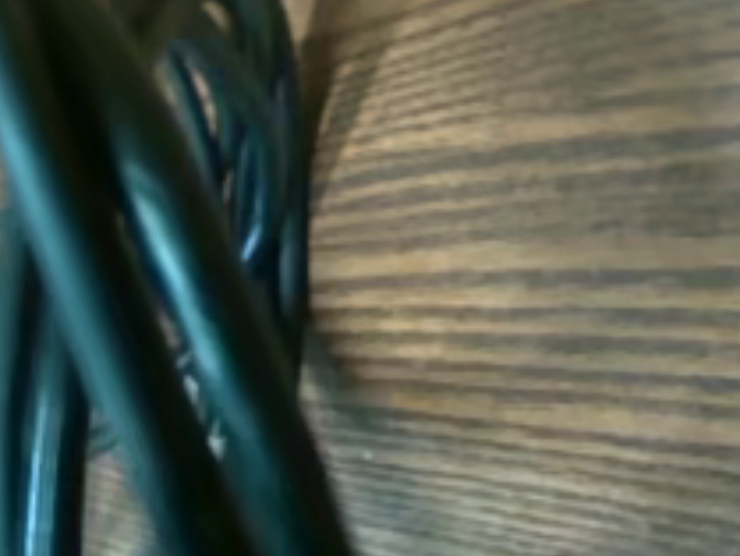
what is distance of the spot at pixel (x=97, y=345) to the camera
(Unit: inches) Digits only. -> 3.0
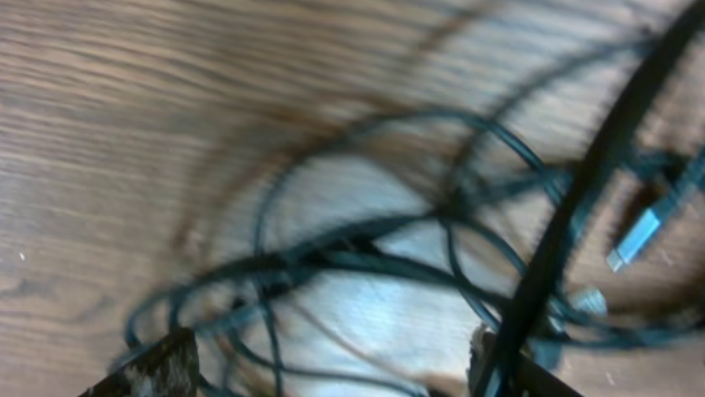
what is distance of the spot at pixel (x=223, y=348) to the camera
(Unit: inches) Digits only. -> 7.7
